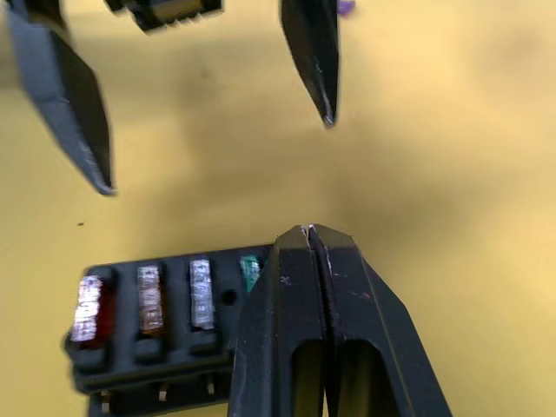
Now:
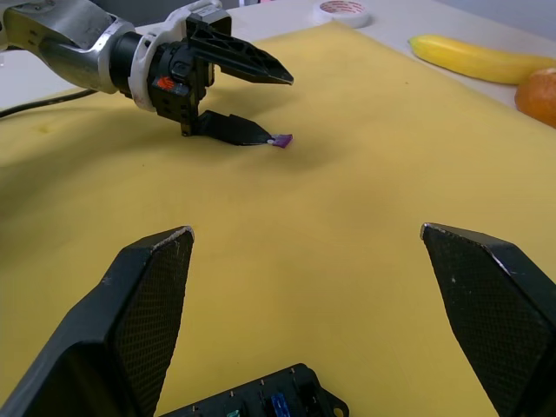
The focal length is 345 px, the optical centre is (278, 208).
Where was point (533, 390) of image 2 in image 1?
on the gripper
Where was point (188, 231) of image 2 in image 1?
on the gripper
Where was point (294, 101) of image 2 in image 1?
out of view
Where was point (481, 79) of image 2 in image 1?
out of view
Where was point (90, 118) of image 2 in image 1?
out of view
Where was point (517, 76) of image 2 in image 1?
out of view
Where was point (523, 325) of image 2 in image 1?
on the gripper
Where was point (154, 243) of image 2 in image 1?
on the gripper
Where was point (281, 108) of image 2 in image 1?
out of view
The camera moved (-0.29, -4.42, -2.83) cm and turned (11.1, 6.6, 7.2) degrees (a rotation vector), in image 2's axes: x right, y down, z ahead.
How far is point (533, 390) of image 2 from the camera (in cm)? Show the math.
Match in image 1: it moves with the camera, so can't triangulate
Depth by eye ~ 6.1 cm
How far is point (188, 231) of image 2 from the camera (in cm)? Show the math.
Match in image 1: it moves with the camera, so can't triangulate
Depth by eye ~ 10.1 cm
